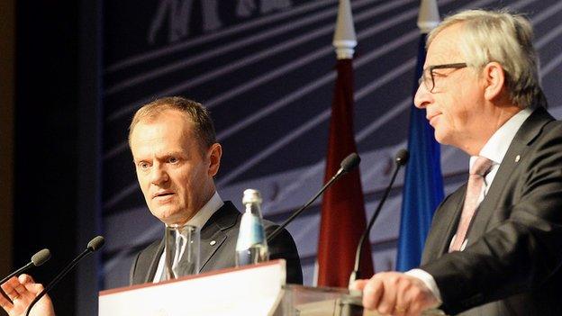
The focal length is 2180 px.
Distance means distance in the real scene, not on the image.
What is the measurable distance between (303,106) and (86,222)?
1644 millimetres

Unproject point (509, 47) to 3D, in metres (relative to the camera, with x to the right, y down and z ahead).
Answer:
(0.68, -0.33, 6.45)

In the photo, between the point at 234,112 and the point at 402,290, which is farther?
the point at 234,112

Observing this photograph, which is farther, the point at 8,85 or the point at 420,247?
the point at 8,85

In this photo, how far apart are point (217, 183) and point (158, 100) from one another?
14.5 feet

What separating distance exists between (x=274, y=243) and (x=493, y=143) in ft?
3.76

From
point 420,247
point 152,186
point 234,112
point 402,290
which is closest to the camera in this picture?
point 402,290

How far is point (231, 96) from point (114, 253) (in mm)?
1204

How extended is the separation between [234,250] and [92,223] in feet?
18.7

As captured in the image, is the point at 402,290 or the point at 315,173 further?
the point at 315,173

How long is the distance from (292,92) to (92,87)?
1564 millimetres

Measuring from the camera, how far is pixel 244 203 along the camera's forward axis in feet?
19.4

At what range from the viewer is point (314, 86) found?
12.3 m

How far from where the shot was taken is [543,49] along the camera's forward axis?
1066cm

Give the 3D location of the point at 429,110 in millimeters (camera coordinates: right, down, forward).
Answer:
(452, -146, 6641)

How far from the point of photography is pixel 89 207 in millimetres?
13141

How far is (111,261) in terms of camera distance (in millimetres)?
13133

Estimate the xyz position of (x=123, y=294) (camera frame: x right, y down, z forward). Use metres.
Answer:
(-0.40, 0.35, 5.59)

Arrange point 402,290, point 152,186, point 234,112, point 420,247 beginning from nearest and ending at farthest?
point 402,290
point 152,186
point 420,247
point 234,112

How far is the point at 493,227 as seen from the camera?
18.8ft

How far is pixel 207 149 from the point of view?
8.18 meters

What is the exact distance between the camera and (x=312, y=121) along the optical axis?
12.2 m

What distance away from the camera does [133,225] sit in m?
13.1
